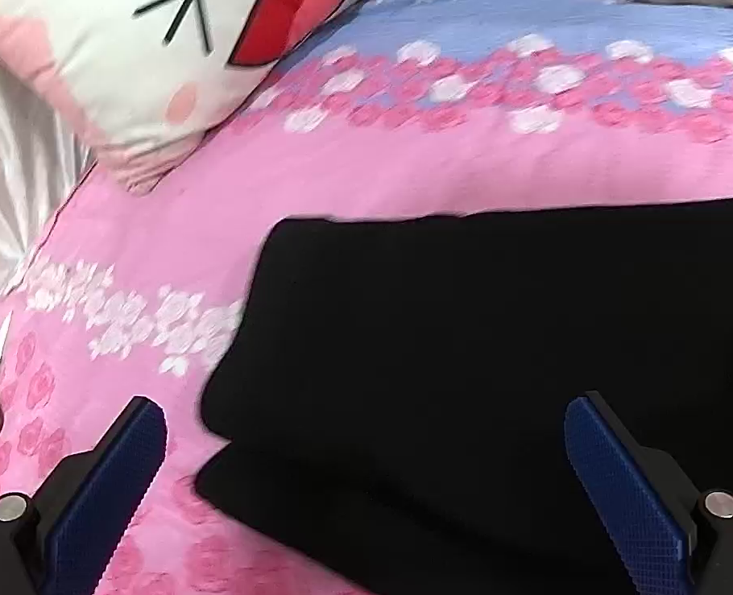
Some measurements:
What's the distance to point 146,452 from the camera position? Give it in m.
0.101
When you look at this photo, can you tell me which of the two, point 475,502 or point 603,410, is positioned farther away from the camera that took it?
point 475,502
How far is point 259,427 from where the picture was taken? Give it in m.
0.219
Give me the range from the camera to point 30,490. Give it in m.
0.274
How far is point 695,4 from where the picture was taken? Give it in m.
0.339
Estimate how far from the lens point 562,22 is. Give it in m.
0.384
